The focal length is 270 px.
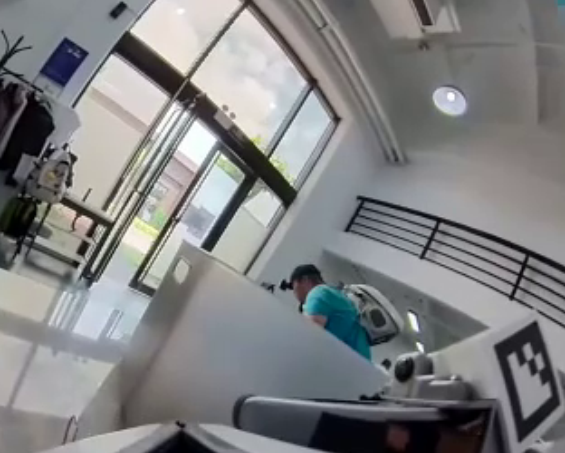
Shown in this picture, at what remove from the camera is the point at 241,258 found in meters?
4.62

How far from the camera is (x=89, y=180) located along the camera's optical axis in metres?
2.73

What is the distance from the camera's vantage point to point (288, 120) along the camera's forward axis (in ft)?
15.37

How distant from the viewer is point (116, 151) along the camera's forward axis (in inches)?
114.76

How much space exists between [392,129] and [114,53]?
470.5 centimetres

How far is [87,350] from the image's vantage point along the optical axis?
1.063 ft

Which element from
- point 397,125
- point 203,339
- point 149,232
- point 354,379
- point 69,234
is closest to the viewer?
point 203,339

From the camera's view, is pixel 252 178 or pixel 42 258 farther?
pixel 252 178

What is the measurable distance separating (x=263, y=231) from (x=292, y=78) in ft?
8.52

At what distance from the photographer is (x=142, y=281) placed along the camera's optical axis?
11.365 feet

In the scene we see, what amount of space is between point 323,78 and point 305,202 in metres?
2.11

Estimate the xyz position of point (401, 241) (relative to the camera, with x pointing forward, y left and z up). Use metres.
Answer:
(5.122, -2.116, -0.218)

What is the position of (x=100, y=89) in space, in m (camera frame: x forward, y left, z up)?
(2.654, 1.928, 1.723)

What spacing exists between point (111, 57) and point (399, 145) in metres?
5.36

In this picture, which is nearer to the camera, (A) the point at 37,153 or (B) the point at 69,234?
(A) the point at 37,153

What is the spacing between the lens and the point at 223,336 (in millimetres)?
256

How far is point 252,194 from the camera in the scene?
4498 mm

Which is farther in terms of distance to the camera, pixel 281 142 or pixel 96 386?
pixel 281 142

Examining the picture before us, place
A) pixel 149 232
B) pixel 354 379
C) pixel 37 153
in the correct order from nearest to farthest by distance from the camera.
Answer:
pixel 354 379 < pixel 37 153 < pixel 149 232

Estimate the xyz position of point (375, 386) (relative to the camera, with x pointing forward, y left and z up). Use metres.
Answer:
(0.383, -0.154, -0.227)

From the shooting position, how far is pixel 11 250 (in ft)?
6.01

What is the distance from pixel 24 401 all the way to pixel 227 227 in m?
4.18

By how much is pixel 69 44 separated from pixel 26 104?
0.87 metres
